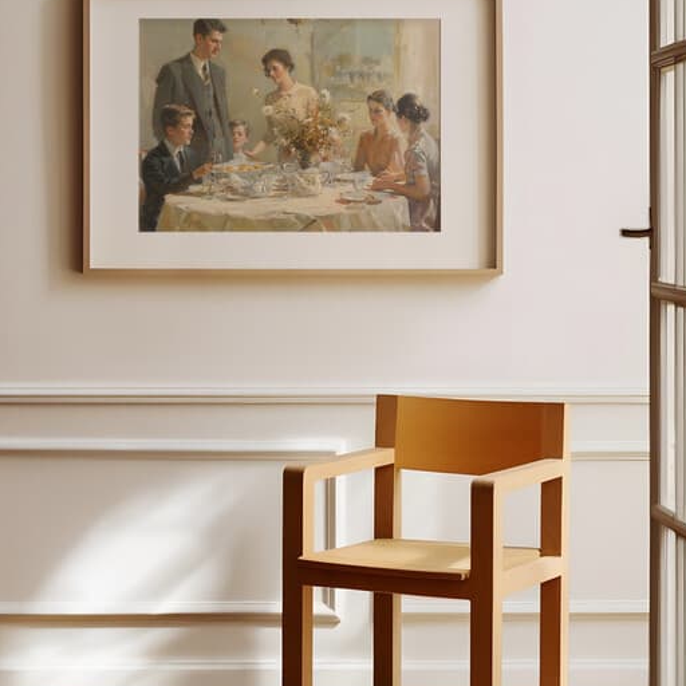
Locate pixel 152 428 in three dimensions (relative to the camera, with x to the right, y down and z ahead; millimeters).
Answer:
(-481, 214, 3642)

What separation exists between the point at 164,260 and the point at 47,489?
65 centimetres

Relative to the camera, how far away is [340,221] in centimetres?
364

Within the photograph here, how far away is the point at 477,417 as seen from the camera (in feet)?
11.5

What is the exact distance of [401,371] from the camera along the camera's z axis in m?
3.67

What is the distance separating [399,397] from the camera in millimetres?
3523

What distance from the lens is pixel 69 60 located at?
362cm

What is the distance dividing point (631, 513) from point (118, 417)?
1.32 metres

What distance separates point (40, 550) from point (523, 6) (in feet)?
6.00

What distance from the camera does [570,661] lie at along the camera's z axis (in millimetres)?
3690

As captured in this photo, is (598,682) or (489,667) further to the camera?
(598,682)

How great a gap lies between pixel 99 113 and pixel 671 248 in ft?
5.69

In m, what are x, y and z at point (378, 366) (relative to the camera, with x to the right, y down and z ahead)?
(0.09, 0.06, 3.66)

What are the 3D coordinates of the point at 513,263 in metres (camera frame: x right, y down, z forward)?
(0.43, -0.20, 3.67)

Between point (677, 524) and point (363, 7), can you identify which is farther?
point (363, 7)

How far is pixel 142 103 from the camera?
3611 millimetres

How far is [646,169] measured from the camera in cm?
366

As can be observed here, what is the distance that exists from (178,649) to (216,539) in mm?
291

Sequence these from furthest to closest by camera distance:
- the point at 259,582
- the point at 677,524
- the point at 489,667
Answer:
the point at 259,582
the point at 489,667
the point at 677,524

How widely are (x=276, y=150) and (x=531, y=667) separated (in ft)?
4.75

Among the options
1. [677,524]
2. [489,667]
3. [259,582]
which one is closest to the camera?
[677,524]

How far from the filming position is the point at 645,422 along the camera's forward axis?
146 inches

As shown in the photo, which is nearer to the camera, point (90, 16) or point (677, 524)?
point (677, 524)
